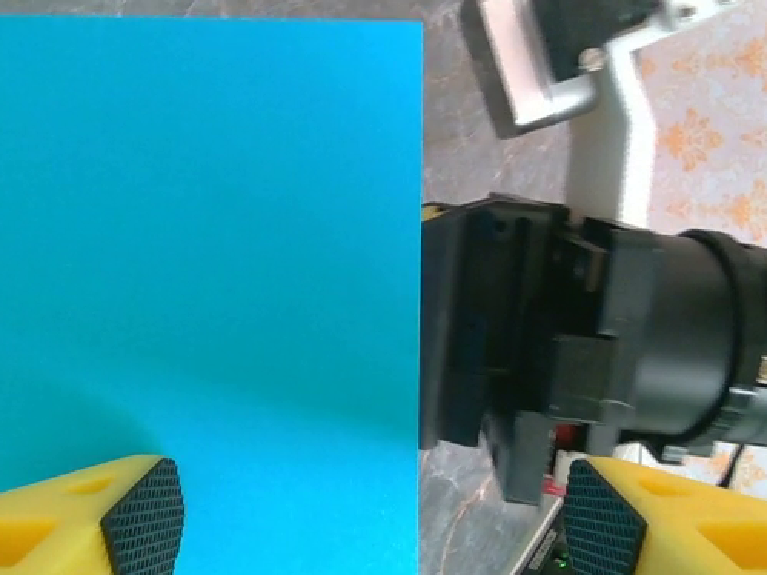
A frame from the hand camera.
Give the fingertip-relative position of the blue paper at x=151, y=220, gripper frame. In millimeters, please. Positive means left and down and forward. 31, -40, 10
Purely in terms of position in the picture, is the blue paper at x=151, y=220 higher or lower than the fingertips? higher
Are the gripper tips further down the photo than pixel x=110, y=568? no
